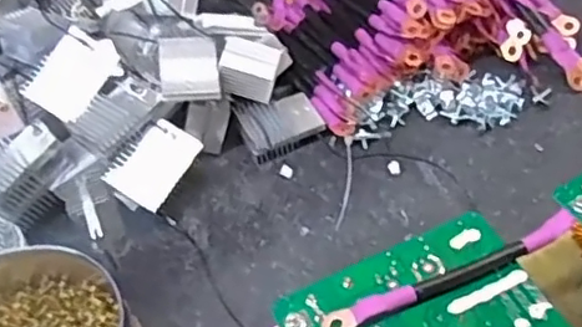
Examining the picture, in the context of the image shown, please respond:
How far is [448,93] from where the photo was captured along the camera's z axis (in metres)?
0.610

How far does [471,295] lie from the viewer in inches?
16.38

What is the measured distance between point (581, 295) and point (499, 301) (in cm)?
10.7

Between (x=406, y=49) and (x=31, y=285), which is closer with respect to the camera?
(x=31, y=285)

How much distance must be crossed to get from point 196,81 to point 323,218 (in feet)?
0.482

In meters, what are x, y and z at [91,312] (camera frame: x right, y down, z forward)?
(-0.140, 0.106, 0.500)

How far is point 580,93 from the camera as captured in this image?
1.996 feet

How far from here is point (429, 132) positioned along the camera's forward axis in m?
0.600

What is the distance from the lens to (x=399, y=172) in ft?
1.881

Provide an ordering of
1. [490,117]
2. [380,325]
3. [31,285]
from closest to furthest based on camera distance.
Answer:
[380,325], [31,285], [490,117]

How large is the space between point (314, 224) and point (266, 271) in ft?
0.184

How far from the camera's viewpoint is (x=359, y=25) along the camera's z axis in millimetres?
661

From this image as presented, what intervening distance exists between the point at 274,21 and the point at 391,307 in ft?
1.277

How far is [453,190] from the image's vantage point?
0.553m

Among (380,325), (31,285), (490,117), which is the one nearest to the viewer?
(380,325)

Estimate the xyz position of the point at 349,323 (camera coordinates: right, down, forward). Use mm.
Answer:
(35, 95, 408)

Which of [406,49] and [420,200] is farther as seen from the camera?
[406,49]

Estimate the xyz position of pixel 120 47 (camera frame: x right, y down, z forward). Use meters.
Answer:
(-0.149, -0.101, 0.639)

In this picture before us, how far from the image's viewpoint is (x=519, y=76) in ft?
2.035

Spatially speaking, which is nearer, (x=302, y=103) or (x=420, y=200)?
(x=420, y=200)

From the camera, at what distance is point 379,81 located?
24.49 inches

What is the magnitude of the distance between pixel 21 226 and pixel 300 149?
230 mm

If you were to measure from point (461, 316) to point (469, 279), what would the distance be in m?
0.026
